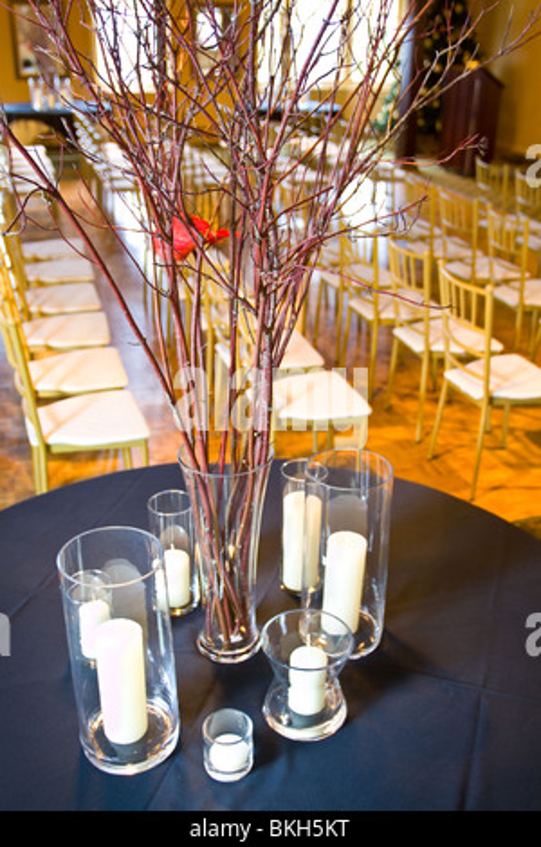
Estimate which is larger: the clear glass votive at (x=119, y=647) or the white pillar candle at (x=121, y=680). clear glass votive
What gripper opening do I need for the clear glass votive at (x=119, y=647), in m? 0.11
What width must the gripper clear to close on the white pillar candle at (x=121, y=680), in m? 0.05
distance from camera to the small votive candle holder at (x=305, y=673), in m? 1.38
